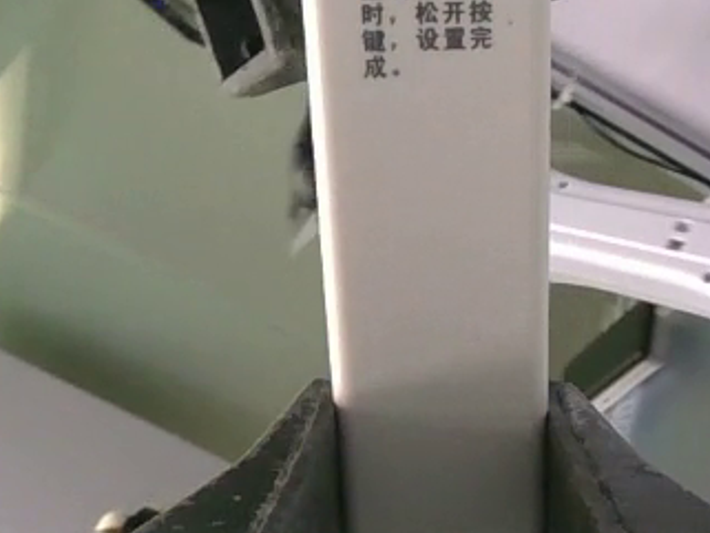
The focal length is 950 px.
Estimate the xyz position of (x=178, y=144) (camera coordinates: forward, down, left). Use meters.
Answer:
(1.490, -0.185, 0.265)

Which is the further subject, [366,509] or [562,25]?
[562,25]

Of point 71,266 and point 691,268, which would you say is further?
point 71,266

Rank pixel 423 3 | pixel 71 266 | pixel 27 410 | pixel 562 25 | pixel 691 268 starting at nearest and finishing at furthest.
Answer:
pixel 423 3
pixel 691 268
pixel 562 25
pixel 71 266
pixel 27 410

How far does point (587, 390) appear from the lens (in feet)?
3.054

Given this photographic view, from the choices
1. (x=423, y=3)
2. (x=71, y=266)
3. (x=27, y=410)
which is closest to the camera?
(x=423, y=3)

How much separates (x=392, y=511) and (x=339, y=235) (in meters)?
0.039

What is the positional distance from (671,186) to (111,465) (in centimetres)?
160.2

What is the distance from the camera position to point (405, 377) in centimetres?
12.3

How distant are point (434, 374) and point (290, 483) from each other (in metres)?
0.031

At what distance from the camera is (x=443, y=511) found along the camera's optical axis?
127mm

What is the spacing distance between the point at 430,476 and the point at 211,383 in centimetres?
190.5

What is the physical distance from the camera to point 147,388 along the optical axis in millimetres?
2096

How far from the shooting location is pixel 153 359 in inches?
78.73

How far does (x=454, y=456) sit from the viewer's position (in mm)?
125

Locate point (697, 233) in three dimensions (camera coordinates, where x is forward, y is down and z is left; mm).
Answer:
(457, -16, -170)

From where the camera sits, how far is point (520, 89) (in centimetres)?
11.0

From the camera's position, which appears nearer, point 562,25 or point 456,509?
point 456,509

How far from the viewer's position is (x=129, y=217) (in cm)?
166.5

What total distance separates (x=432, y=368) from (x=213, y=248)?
5.081 feet

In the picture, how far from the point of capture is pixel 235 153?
1.457 meters

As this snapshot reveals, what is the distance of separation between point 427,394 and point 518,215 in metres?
0.026

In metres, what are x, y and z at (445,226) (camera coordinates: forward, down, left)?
(0.116, -0.005, -0.011)
